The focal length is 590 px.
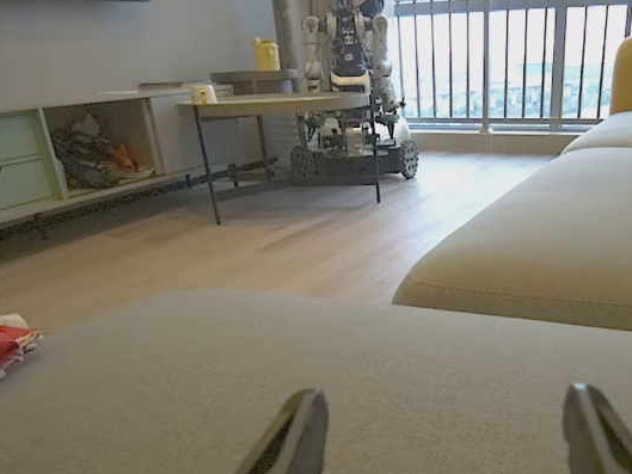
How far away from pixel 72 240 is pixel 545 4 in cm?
309.5

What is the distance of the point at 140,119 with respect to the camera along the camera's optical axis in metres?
2.845

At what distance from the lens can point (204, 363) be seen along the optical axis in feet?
1.581

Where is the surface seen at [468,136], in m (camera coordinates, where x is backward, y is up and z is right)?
(-4.125, 0.690, 1.047)

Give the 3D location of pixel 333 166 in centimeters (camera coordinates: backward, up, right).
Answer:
(-329.8, 36.4, 10.5)

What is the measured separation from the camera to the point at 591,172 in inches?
47.71

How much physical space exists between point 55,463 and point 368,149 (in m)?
3.016

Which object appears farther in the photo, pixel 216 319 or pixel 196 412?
pixel 216 319

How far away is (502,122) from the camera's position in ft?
13.634

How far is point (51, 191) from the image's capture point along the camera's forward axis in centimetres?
248.1

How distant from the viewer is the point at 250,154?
3.445 metres

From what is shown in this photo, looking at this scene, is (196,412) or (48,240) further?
(48,240)

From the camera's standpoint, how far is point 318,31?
324.1cm

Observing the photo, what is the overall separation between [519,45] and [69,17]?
2.593m

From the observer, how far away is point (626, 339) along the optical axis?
0.434 metres

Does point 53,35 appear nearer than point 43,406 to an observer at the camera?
No

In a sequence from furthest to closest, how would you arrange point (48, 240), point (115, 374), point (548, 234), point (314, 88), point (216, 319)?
point (314, 88), point (48, 240), point (548, 234), point (216, 319), point (115, 374)

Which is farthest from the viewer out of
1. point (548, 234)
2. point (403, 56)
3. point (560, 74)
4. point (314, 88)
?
point (403, 56)

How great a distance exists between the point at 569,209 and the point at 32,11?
2577 millimetres

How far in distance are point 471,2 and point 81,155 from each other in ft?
8.741

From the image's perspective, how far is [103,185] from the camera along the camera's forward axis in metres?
2.736

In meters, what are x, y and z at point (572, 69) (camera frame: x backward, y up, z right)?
(-3.820, 1.090, 1.648)

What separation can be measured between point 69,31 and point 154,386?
2832 mm
